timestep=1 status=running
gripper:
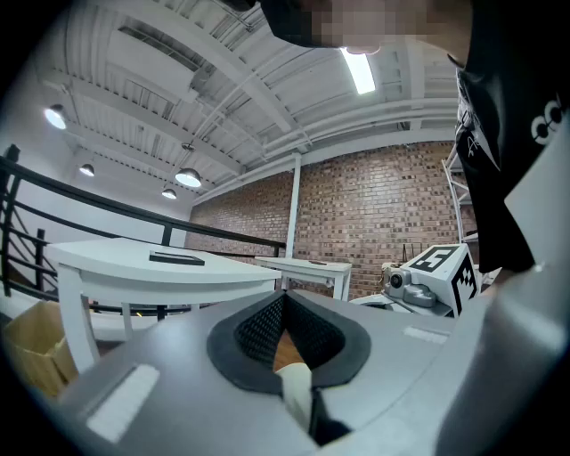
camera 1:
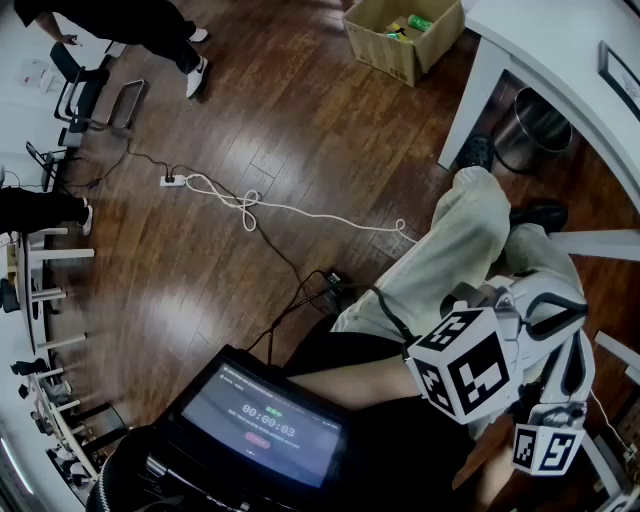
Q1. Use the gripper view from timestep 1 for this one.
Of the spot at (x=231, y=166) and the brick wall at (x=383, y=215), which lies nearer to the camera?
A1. brick wall at (x=383, y=215)

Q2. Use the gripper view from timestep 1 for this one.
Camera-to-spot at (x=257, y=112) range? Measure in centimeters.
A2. 188

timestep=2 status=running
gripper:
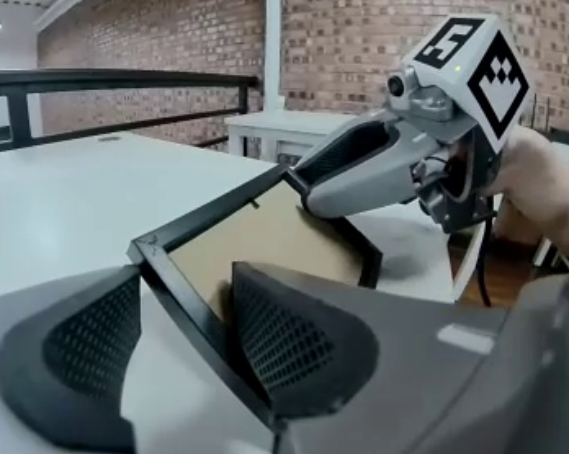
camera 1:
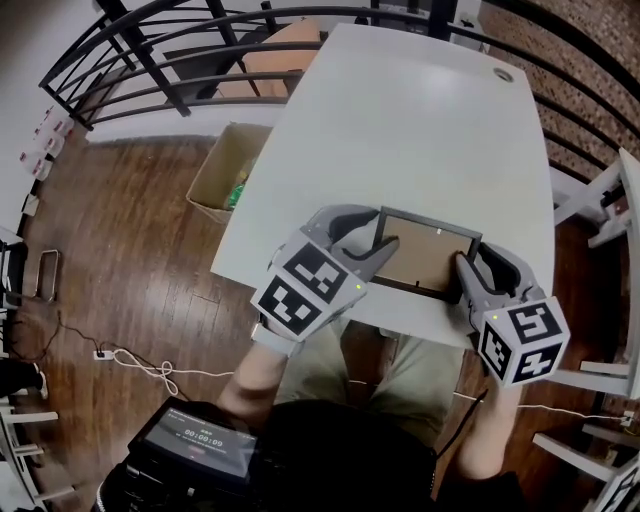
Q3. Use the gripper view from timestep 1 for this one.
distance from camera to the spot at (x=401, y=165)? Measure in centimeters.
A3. 144

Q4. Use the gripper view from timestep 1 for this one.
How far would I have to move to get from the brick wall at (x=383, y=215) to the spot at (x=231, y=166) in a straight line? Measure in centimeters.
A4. 346

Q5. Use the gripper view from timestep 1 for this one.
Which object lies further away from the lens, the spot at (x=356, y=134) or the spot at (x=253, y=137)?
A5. spot at (x=253, y=137)

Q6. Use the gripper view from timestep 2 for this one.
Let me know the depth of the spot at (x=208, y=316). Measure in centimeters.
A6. 10

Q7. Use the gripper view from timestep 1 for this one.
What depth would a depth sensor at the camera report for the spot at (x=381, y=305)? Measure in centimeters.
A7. 12

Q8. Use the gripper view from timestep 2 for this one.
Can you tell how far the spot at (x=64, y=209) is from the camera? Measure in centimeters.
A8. 21

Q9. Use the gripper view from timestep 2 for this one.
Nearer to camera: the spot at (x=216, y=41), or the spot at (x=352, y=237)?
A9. spot at (x=352, y=237)

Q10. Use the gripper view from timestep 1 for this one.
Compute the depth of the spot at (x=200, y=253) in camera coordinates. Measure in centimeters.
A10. 76

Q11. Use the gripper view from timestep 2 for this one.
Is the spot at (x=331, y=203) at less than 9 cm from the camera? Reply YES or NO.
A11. NO

